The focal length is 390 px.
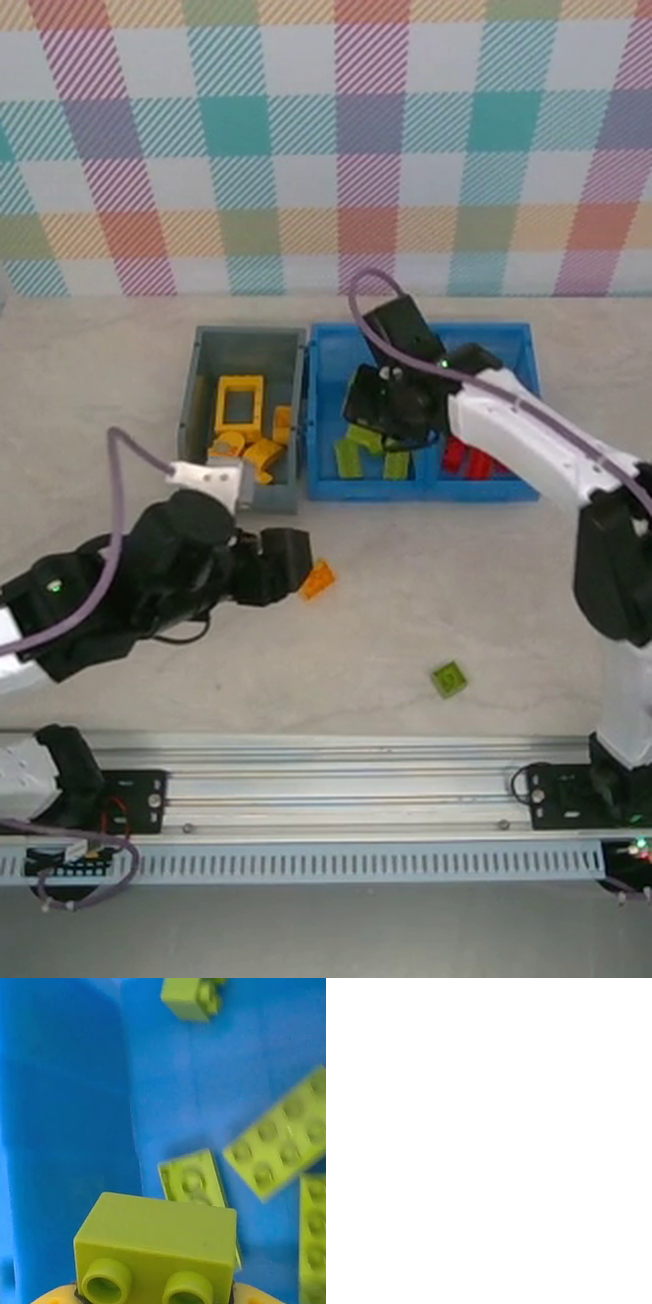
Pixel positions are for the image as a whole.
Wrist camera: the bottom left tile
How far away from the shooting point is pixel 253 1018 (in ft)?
0.713

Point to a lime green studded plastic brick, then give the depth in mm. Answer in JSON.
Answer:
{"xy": [156, 1253], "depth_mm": 73}

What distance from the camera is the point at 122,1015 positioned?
0.245 m

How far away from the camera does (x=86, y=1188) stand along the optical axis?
0.183m

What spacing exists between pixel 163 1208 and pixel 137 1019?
0.180m

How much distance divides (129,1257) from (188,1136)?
0.512ft

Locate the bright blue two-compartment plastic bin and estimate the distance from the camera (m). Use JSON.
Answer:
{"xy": [51, 1077], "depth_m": 0.172}

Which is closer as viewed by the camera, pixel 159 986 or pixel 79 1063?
pixel 79 1063

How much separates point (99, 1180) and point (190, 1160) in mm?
52

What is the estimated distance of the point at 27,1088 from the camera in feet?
0.514

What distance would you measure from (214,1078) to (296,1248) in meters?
0.103

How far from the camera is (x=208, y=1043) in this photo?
22.6 cm

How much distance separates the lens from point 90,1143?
19.2 centimetres

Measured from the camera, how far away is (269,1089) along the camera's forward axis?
0.697ft

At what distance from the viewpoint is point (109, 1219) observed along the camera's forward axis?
0.083 m

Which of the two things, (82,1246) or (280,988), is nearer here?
(82,1246)

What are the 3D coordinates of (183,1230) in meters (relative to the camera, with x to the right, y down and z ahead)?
(0.004, 0.019, 0.080)

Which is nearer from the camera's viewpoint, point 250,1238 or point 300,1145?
point 300,1145

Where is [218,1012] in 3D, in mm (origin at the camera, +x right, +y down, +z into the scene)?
(32, -73, 225)
